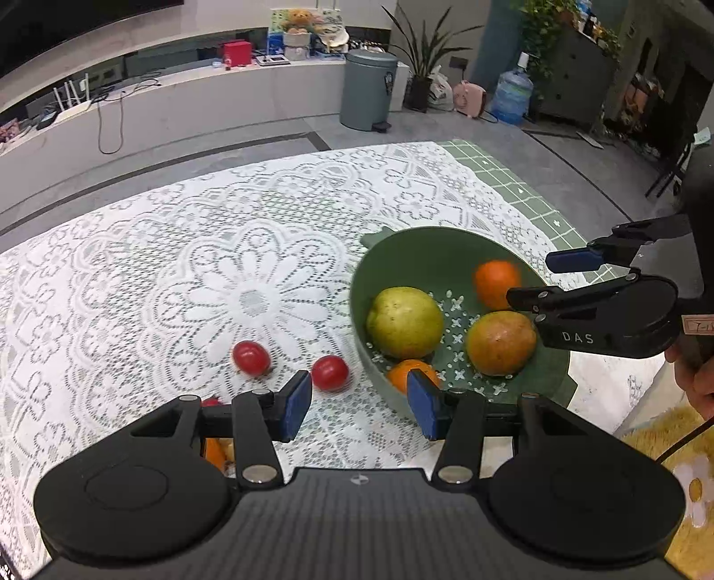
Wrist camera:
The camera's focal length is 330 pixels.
[request] How far off is the yellow-green pear @ column 404, row 322 from whoever took this picture?
[reply] 0.271 metres.
[request] please estimate depth for the reddish-yellow fruit @ column 500, row 341
[reply] 0.271 metres.
[request] Of the grey bin @ column 368, row 89 and the green colander bowl @ column 446, row 250, which lies nearer to the camera?
[reply] The green colander bowl.
[request] depth from camera for the spot at column 566, row 312
[reply] 0.157 metres.
[request] From this vantage point, how far off is the spot at column 509, row 44?
[reply] 1.806 metres.
[request] Distance of the spot at column 324, row 255 from the lens?
[reply] 0.385 metres.
